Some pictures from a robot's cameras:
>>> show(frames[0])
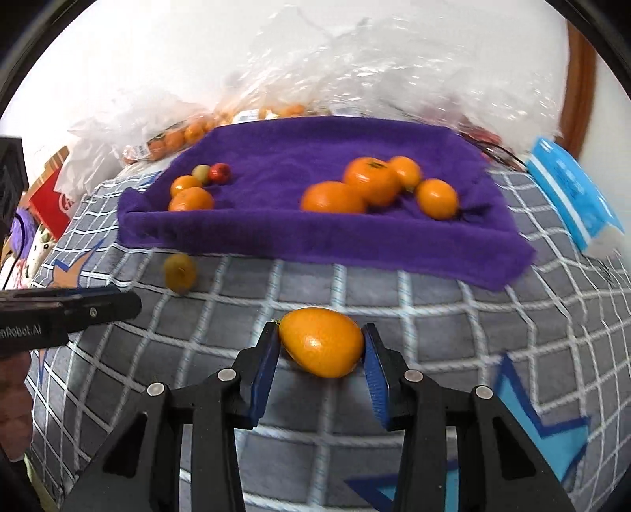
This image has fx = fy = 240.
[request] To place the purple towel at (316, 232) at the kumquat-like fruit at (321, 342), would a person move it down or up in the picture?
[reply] down
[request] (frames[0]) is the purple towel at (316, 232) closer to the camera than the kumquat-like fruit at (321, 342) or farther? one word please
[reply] farther
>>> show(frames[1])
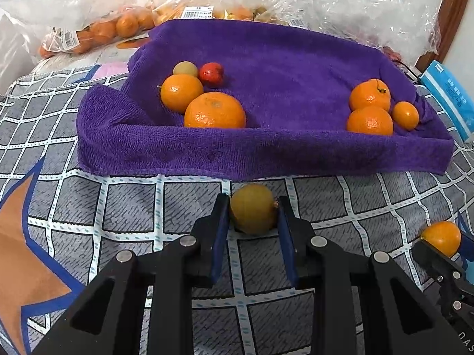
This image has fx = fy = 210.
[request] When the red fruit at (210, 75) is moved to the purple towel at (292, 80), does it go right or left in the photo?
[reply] right
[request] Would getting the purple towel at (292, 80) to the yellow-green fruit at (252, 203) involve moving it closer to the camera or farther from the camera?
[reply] closer
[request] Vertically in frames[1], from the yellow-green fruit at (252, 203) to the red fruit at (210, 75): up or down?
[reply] up
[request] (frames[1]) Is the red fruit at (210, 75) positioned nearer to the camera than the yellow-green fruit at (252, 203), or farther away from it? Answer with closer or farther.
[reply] farther
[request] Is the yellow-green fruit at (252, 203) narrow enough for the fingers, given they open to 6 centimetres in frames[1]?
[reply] yes
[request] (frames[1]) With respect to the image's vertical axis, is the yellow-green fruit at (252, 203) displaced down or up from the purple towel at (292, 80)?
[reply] down
